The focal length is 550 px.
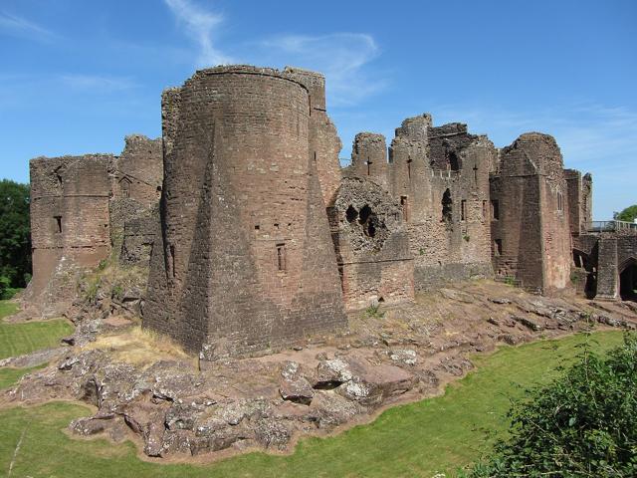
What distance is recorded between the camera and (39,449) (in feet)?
38.1

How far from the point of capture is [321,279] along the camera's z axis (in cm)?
1683

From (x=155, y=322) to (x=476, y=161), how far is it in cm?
1830

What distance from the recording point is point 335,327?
17016 millimetres

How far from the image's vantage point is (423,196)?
82.2ft

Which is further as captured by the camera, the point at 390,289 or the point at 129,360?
the point at 390,289

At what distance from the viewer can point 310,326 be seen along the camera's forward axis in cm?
1628

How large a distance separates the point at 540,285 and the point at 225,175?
60.4 ft

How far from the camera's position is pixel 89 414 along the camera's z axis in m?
13.4

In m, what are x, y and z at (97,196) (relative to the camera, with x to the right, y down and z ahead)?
(-11.01, -2.10, 27.48)

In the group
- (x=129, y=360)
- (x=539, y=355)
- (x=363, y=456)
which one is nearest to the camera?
(x=363, y=456)

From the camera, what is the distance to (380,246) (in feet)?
67.9

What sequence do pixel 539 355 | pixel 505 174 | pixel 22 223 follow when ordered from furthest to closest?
pixel 22 223 → pixel 505 174 → pixel 539 355

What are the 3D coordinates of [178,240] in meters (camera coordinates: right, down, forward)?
(-3.95, 0.04, 15.63)

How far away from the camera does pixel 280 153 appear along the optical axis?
15.8m

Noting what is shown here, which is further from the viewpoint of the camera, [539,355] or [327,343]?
[539,355]

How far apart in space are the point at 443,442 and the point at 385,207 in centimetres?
1023

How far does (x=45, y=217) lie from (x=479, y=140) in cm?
2223

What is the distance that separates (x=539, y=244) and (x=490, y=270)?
2703mm

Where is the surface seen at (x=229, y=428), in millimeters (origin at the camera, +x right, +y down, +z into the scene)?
(-1937, 4123, 12023)

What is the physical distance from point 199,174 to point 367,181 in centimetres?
765

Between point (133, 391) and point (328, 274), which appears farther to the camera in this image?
point (328, 274)

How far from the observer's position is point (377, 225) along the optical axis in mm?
20938
